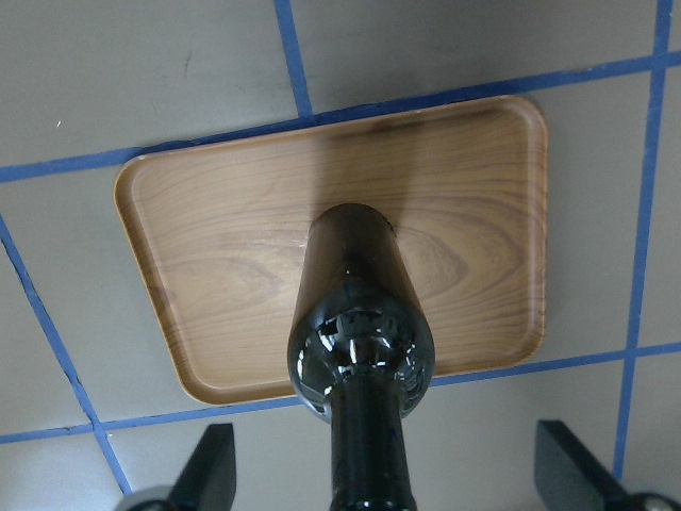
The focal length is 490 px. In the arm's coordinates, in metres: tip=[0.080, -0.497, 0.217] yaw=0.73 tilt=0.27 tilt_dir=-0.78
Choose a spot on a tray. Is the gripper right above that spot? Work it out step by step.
Tray: at (216, 217)
Going straight down, the gripper lands at: (369, 336)
Offset right in the picture ~ -0.105 m
Offset up in the picture ~ 0.004 m
Picture right, in the arm's axes = (cos(yaw), sin(yaw)) = (cos(0.73), sin(0.73)) = (0.745, 0.667)
Picture up, in the arm's axes = (-sin(yaw), cos(yaw)) = (-0.667, 0.745)
Move = offset right * picture right + offset up * picture up = -0.105 * (0.745, 0.667) + 0.004 * (-0.667, 0.745) = (-0.081, -0.067) m
Target = tip + move = (0.080, -0.497) + (-0.081, -0.067) = (-0.001, -0.564) m
Length of the move = sqrt((-0.081)**2 + (-0.067)**2) = 0.105 m
Lined up (within 0.02 m)? 0.105 >= 0.02, so no
